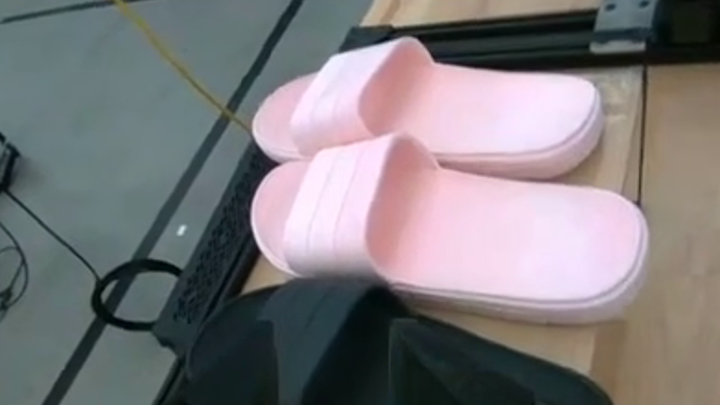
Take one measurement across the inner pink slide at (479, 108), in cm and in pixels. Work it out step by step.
True size ≈ 24.4 cm
Opposite edges: (271, 94), (600, 117)
Size in pixels = √((600 − 271)² + (117 − 94)²) = 330 px
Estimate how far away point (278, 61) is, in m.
2.324
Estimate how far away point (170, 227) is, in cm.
205.5
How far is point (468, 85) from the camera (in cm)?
41.6
